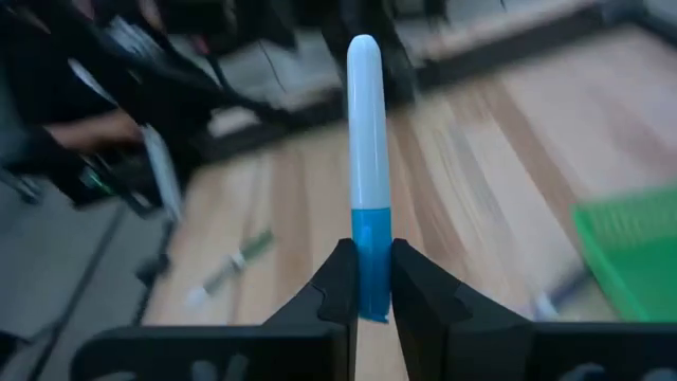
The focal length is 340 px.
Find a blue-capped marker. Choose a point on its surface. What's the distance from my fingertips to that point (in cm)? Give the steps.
Where the fingertips would meet: at (373, 250), depth ≈ 10.9 cm
Blue-capped marker: at (370, 176), depth ≈ 10.1 cm
Forward = object depth − fingertip depth = 10.1 − 10.9 = -0.8 cm
Right of the fingertips ≈ -0.1 cm
Down from the fingertips ≈ -2.3 cm
Distance = √(forward² + right² + down²) = √((-0.8)² + (-0.1)² + (-2.3)²) = 2.4 cm
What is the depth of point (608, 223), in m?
0.279
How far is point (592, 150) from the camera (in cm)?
37.0
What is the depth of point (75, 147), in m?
0.642
